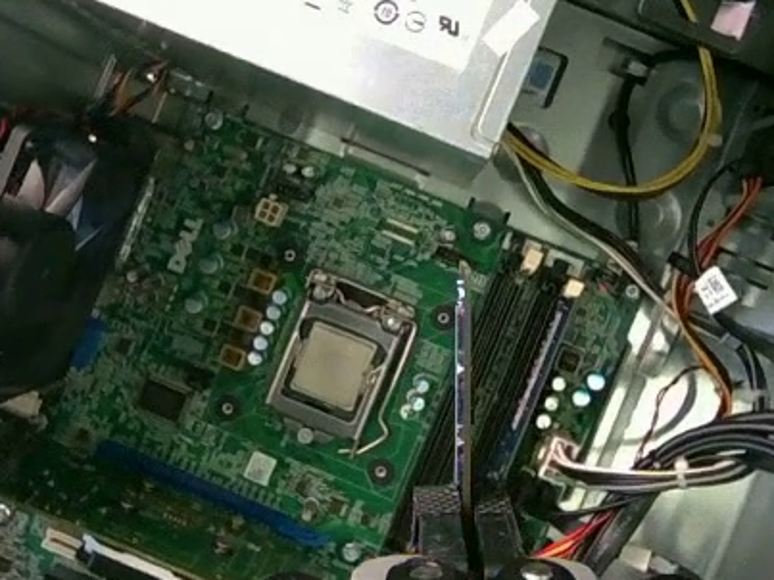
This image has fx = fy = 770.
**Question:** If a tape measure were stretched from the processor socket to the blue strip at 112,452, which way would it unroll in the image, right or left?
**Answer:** left

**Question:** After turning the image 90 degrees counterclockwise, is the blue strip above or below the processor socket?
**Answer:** below

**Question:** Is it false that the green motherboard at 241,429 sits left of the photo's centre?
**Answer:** no

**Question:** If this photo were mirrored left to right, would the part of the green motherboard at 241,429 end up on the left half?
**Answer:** no

